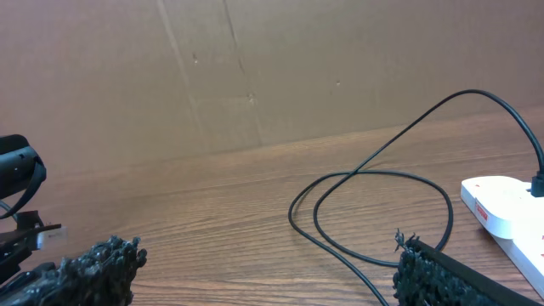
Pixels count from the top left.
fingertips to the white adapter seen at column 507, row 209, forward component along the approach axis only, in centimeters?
The white adapter seen at column 507, row 209: 14.9 centimeters.
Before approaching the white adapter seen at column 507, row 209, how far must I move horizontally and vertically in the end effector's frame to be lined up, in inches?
Move 9.1 inches right and 3.6 inches down.
